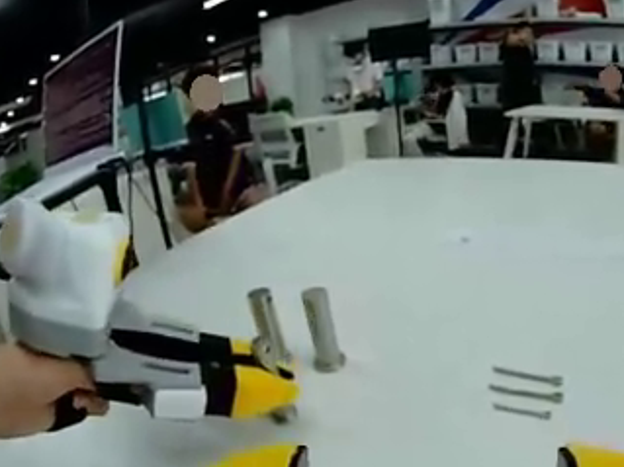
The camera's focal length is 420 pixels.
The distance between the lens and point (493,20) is 4603 millimetres.
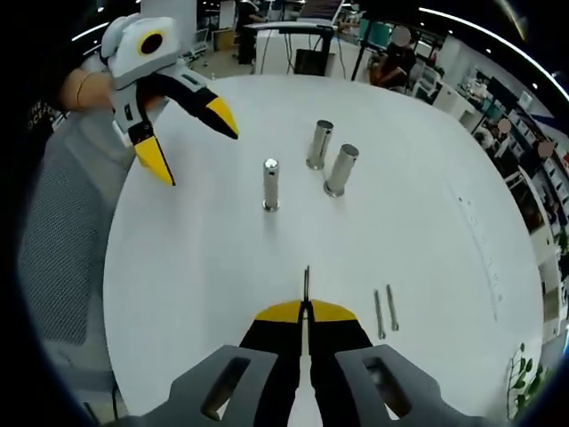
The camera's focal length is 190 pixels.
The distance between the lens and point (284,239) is 187 millimetres.
